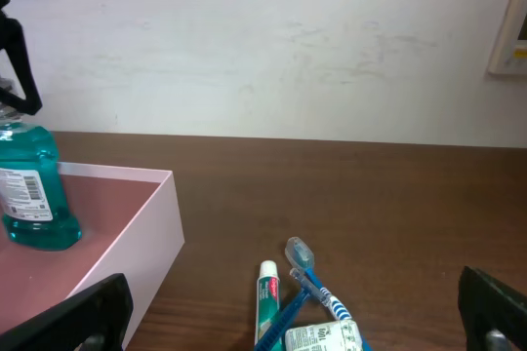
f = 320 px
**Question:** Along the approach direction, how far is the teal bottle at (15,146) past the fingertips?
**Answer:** 18.8 cm.

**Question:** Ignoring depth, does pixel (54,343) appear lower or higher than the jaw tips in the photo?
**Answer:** Lower.

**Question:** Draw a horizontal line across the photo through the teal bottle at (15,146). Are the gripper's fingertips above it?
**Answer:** No.

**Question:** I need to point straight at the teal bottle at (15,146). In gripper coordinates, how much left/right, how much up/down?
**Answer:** Left: 23.7 cm, then down: 2.1 cm.

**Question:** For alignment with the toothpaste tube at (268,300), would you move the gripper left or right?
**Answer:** Left.

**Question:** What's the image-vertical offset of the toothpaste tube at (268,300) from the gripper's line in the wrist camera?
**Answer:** Down: 13.7 cm.

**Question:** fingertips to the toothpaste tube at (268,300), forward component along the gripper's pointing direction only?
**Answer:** 12.7 cm.

